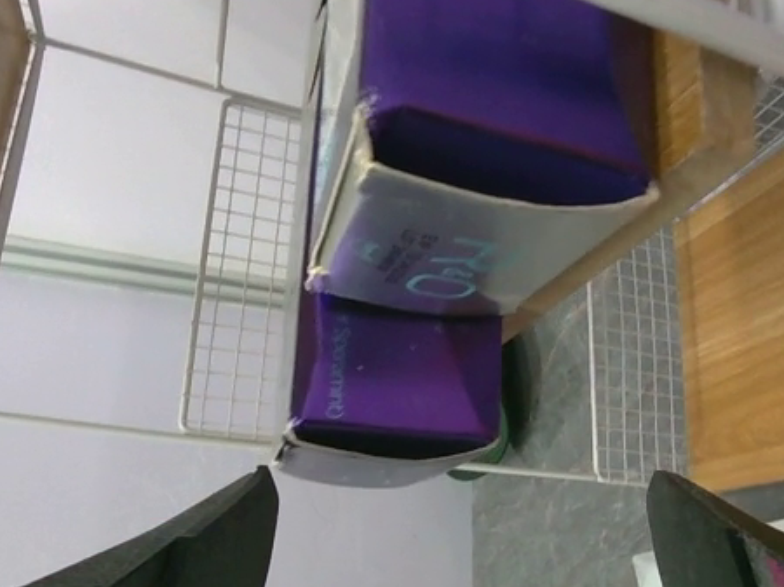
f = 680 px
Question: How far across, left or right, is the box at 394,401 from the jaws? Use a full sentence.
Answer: Lining my fingers up with the box at 394,401 takes a sideways move of 1.2 cm to the left.

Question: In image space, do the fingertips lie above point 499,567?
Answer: Yes.

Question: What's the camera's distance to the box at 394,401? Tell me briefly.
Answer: The box at 394,401 is at a depth of 12.0 cm.

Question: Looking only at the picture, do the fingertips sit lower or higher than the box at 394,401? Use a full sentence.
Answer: In the picture, the fingertips appear lower than the box at 394,401.

